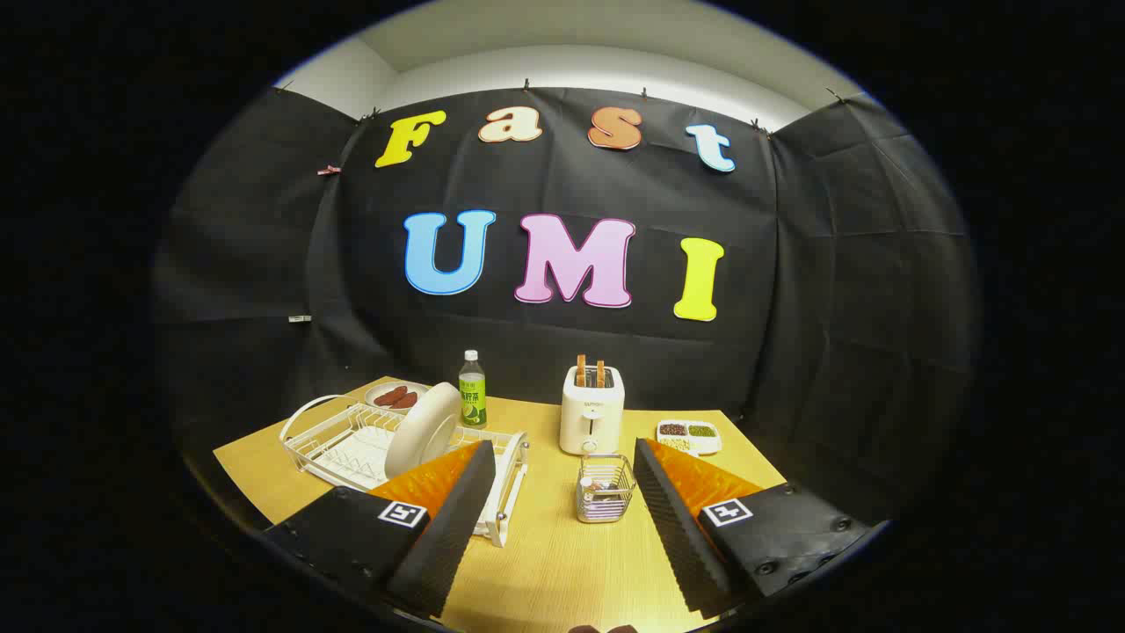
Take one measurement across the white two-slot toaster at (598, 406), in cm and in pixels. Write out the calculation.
True span ≈ 11.8 cm
Edge pixels: (561, 403), (623, 409)
Apparent span = √((623 − 561)² + (409 − 403)²) = 62 px
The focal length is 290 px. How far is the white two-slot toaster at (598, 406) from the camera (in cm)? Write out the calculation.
Distance = focal length × true span / apparent span = 290 × 11.8 / 62 = 55.2 cm
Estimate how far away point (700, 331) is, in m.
0.89
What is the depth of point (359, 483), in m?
0.32
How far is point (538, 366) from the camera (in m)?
0.88
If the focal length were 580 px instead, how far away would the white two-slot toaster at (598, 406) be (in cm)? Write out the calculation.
Distance = focal length × true span / apparent span = 580 × 11.8 / 62 = 110.4 cm
